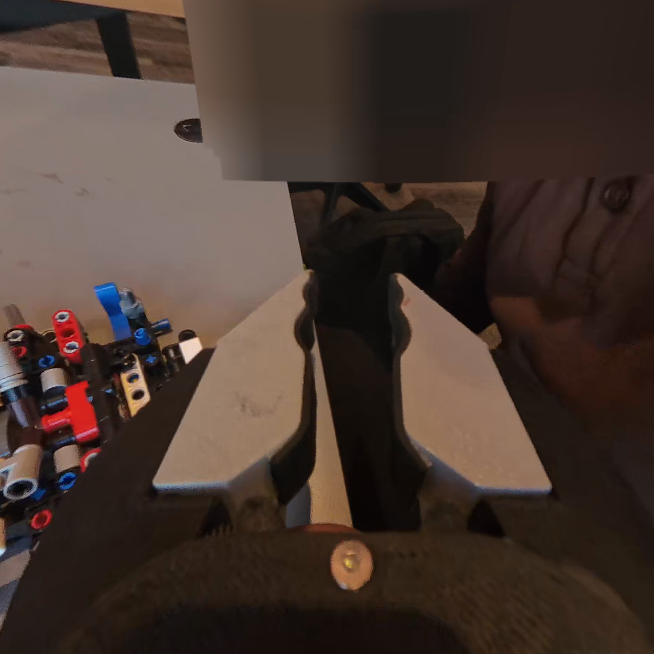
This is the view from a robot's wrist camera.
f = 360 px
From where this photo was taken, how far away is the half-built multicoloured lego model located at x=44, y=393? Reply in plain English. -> I'd estimate 145 millimetres.
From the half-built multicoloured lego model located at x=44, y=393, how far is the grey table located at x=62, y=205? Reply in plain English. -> Around 142 millimetres.
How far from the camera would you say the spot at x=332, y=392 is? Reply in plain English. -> 245 millimetres from the camera.
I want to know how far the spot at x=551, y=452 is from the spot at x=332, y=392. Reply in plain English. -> I'd say 183 millimetres.
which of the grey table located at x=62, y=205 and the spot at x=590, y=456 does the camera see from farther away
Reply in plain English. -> The grey table located at x=62, y=205 is the more distant one.
